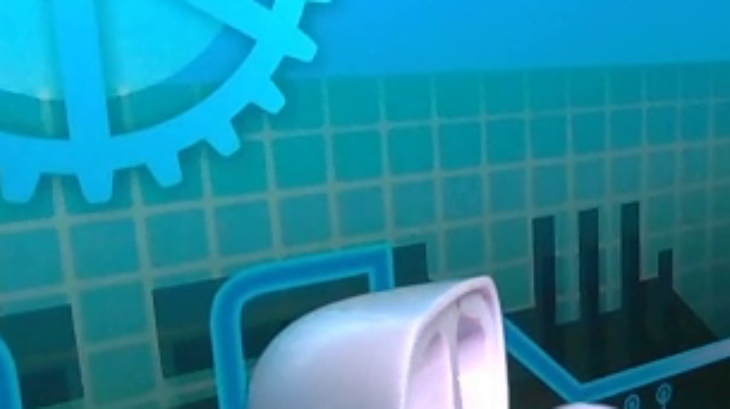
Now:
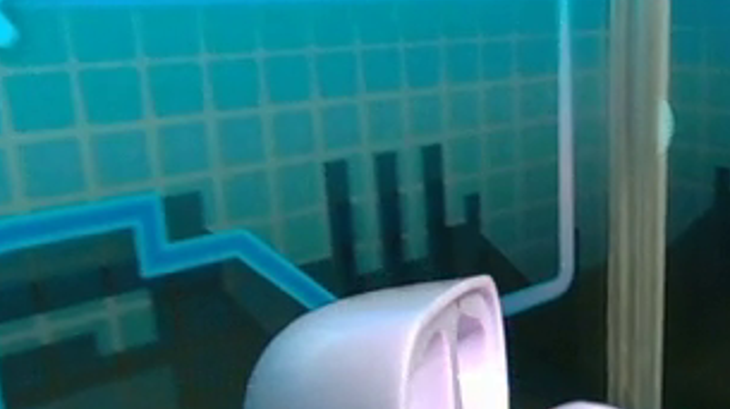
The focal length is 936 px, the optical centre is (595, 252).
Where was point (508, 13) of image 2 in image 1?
[707, 77]
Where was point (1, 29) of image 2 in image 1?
[273, 98]
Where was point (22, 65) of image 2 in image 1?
[288, 129]
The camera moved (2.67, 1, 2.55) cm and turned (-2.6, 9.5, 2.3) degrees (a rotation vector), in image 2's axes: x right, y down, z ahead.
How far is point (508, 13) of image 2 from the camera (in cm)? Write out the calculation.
In image 1: (707, 77)
Lens distortion: small
Corrected for the turn = (707, 77) rotated by (2.6, -9.5, -2.3) degrees = (544, 32)
Disparity in x = 544 - 508 = 36 px
Pixels from centre = 544 - 595 = -51 px
Depth = (focal length * move right - pixels from centre * move ahead) / disparity = (936 * 2.67 - (-51) * 2.55) / 36 = (2499.12 - (-130.05)) / 36 = 2629.17 / 36 = 73.0 cm
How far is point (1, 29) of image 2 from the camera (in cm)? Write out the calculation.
In image 1: (273, 98)
Lens distortion: too large to triangulate
Depth by eye: about 47.2 cm
